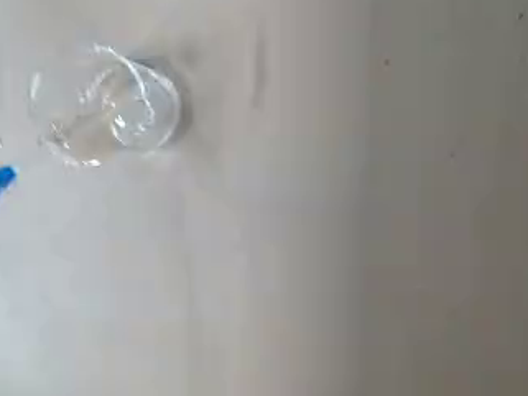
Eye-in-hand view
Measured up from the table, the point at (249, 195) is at 0.0 in.
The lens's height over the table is 23.1 in.
